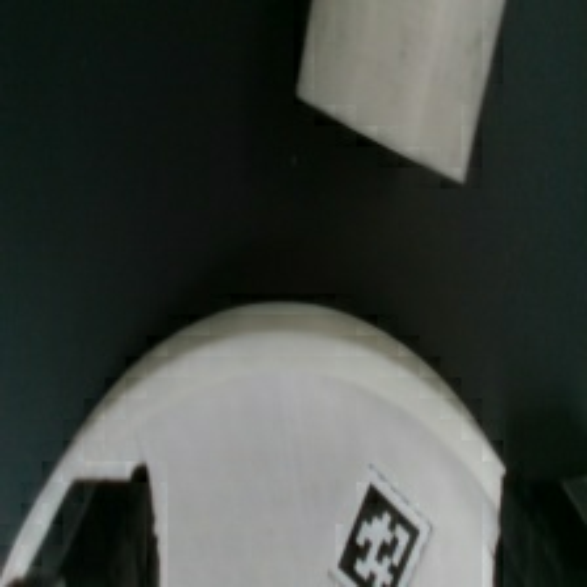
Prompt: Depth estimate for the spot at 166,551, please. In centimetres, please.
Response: The z-distance from the camera to the spot at 166,551 is 13.2 centimetres.

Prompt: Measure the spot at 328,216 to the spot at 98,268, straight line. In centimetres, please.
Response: In the real scene, the spot at 328,216 and the spot at 98,268 are separated by 7.0 centimetres, point to point.

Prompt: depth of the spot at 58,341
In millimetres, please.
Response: The spot at 58,341 lies at roughly 126 millimetres from the camera.

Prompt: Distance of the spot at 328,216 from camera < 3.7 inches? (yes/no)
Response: No.

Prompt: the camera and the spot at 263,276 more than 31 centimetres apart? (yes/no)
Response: No.

